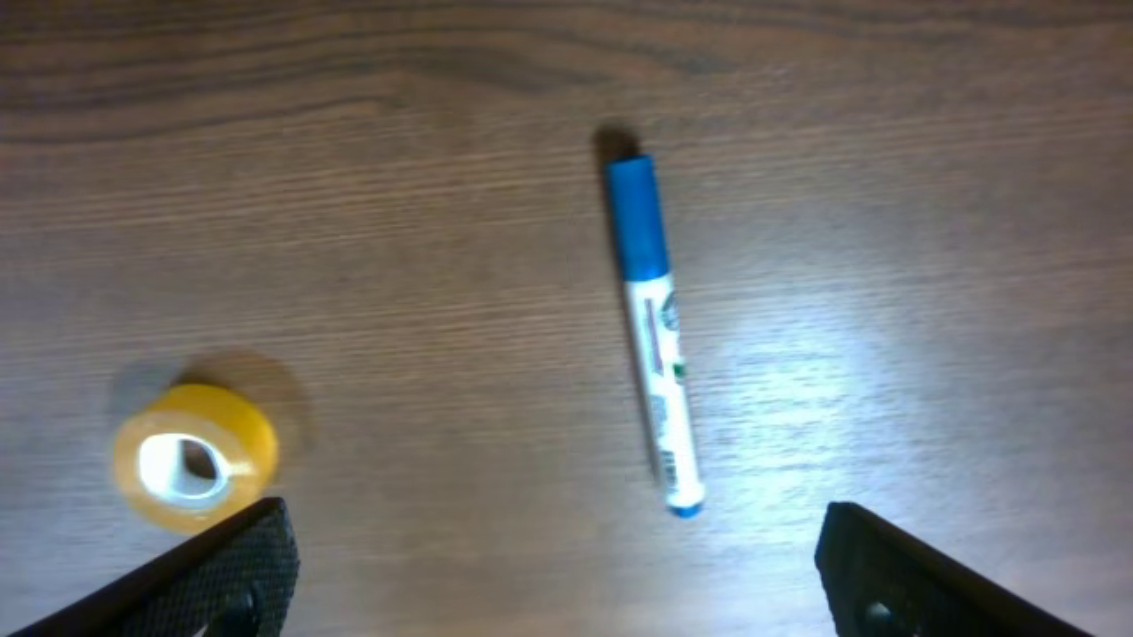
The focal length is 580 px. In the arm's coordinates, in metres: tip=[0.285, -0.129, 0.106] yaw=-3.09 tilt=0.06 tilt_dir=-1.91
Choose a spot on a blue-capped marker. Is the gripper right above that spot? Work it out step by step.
Blue-capped marker: at (639, 232)
Spot straight below the gripper: (555, 297)
Error right in the picture ≈ 0.025 m
Error up in the picture ≈ 0.027 m
Picture right, in the arm's axes = (cos(yaw), sin(yaw)) = (cos(-3.09), sin(-3.09)) = (-0.999, -0.052)
Picture up, in the arm's axes = (-sin(yaw), cos(yaw)) = (0.052, -0.999)
Move = error right × picture right + error up × picture up = 0.025 × (-0.999, -0.052) + 0.027 × (0.052, -0.999) = (-0.024, -0.028) m
New position = tip + move = (0.285, -0.129) + (-0.024, -0.028) = (0.261, -0.157) m
Length of the move = √((-0.024)² + (-0.028)²) = 0.037 m
Lined up (within 0.02 m)? 0.037 ≥ 0.02, so no
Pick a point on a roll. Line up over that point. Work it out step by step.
Roll: at (199, 443)
Spot straight below the gripper: (555, 297)
Error right in the picture ≈ -0.138 m
Error up in the picture ≈ -0.058 m
Picture right, in the arm's axes = (cos(yaw), sin(yaw)) = (cos(-3.09), sin(-3.09)) = (-0.999, -0.052)
Picture up, in the arm's axes = (-sin(yaw), cos(yaw)) = (0.052, -0.999)
Move = error right × picture right + error up × picture up = -0.138 × (-0.999, -0.052) + (-0.058) × (0.052, -0.999) = (0.135, 0.065) m
New position = tip + move = (0.285, -0.129) + (0.135, 0.065) = (0.420, -0.064) m
Length of the move = √(0.135² + 0.065²) = 0.150 m
Lined up to begin with (within 0.02 m)? 0.150 ≥ 0.02, so no
